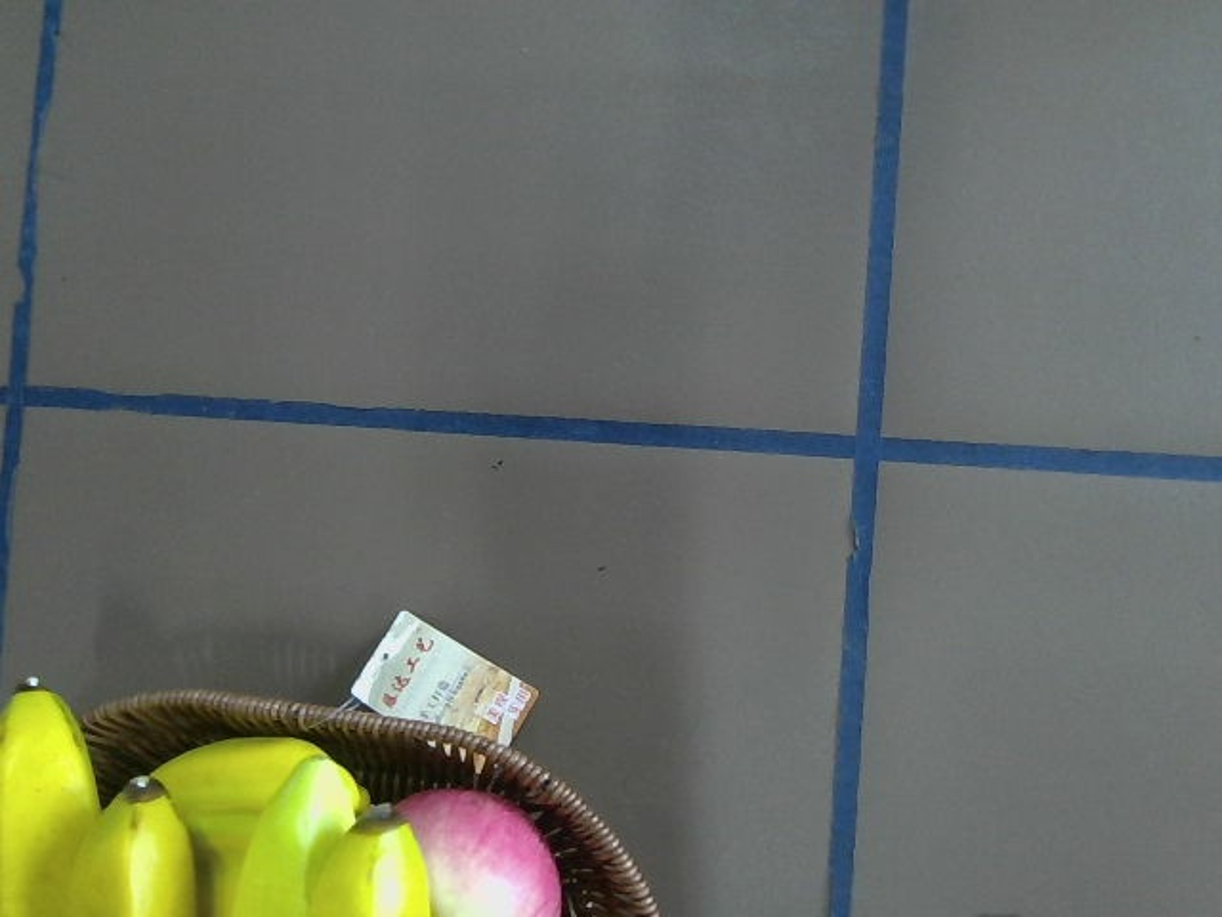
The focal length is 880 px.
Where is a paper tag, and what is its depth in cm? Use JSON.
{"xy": [422, 677], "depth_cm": 38.4}
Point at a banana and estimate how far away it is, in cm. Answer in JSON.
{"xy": [134, 868], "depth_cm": 30.3}
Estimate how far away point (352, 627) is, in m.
0.40
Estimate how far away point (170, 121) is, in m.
0.42
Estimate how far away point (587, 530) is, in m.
0.39
